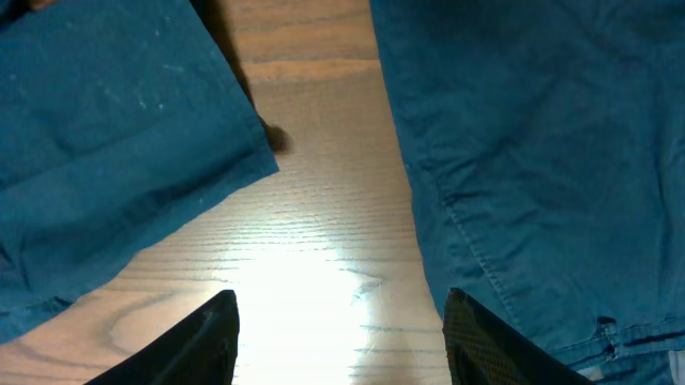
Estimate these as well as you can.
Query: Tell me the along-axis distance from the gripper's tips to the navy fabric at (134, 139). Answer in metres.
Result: 0.220 m
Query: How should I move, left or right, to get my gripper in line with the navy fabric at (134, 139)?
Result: left
